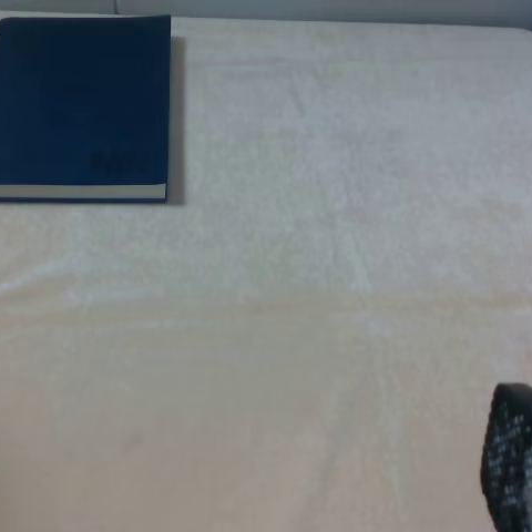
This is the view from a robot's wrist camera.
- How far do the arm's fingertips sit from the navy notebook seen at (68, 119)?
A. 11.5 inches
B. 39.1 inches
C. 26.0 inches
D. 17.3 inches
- D
